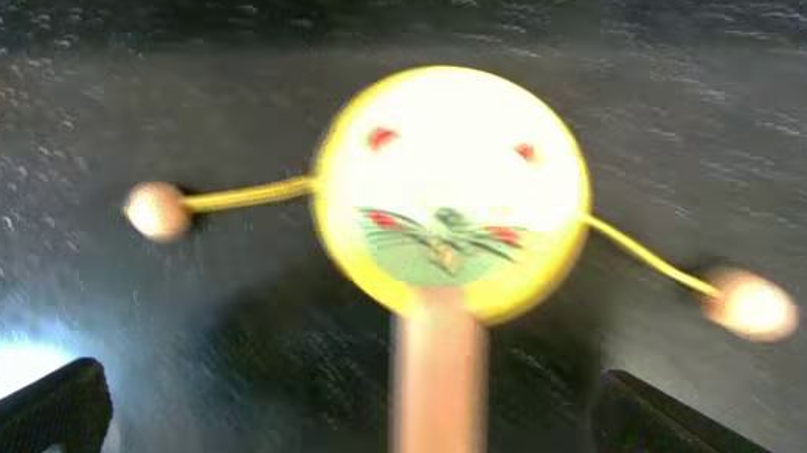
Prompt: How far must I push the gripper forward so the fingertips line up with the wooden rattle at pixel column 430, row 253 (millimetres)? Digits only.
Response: 15

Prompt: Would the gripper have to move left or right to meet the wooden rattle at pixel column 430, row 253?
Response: right

